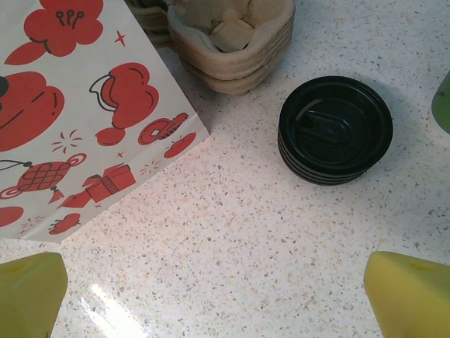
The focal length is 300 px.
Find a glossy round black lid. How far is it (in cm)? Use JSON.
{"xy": [335, 122], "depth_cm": 26.8}
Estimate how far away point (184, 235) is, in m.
0.306
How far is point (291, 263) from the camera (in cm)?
27.4
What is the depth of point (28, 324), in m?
0.076
